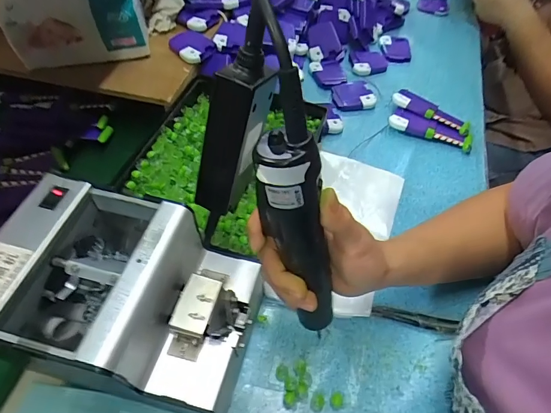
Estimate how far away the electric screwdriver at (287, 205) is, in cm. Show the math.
Opposite edges: (297, 107), (319, 330)
Actual size across the view ≈ 15.4 cm
Apparent size = √((319 - 297)² + (330 - 107)²) = 224 px
Focal length ≈ 380 px
Depth = focal length · actual size / apparent size = 380 · 15.4 / 224 = 26.1 cm
